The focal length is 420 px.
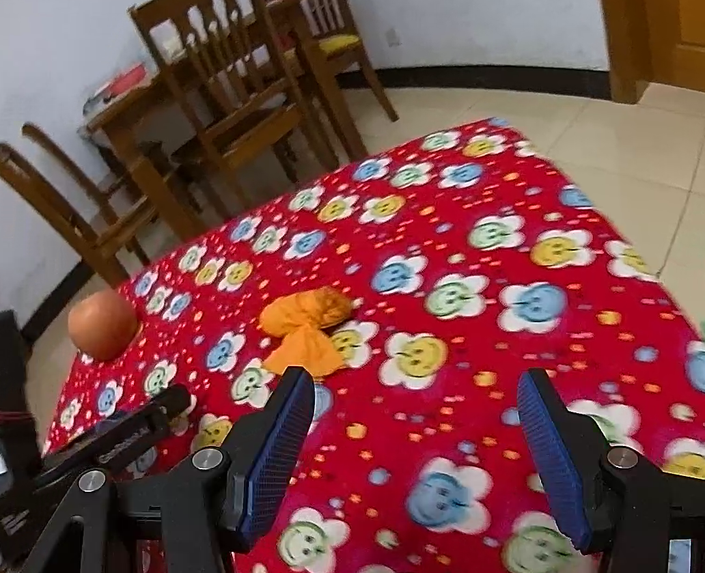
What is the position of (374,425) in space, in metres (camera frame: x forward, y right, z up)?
(0.218, 0.010, -0.074)

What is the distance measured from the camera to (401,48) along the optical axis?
75.26 inches

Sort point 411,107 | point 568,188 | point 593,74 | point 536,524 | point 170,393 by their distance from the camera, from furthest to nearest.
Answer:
point 411,107
point 593,74
point 568,188
point 170,393
point 536,524

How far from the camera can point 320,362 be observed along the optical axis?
254mm

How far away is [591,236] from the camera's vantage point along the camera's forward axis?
236mm

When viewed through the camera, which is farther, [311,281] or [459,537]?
[311,281]

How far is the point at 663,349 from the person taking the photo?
16.7 centimetres

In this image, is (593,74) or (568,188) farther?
(593,74)

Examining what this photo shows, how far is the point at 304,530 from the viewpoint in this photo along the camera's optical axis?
0.189 meters

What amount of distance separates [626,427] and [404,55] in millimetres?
2185

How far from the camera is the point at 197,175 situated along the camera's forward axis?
145.1 cm

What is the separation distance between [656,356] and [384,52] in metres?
2.247

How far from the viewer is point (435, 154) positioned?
384 mm

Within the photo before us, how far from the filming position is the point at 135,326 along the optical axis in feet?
1.321

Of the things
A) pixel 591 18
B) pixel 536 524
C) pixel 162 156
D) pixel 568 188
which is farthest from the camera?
pixel 162 156

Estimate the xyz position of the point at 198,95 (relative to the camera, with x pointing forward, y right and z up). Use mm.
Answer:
(1085, -466, 538)

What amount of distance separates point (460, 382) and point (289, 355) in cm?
10.6

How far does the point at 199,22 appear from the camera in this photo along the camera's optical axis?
967mm

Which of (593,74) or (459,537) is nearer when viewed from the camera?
(459,537)

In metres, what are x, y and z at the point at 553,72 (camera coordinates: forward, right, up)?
(1.408, 0.784, 0.868)

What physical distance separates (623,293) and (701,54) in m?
1.644

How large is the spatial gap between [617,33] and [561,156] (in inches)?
21.39

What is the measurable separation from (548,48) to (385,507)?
1.740 metres
